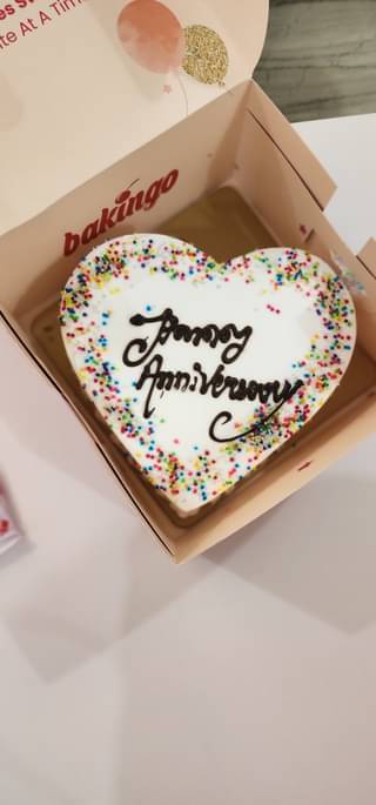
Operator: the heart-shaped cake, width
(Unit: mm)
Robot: 185 millimetres
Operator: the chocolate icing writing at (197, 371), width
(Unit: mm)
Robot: 107 millimetres
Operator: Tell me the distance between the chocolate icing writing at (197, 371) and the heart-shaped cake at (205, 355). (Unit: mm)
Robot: 12 millimetres
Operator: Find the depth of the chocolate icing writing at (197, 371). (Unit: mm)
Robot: 654 millimetres
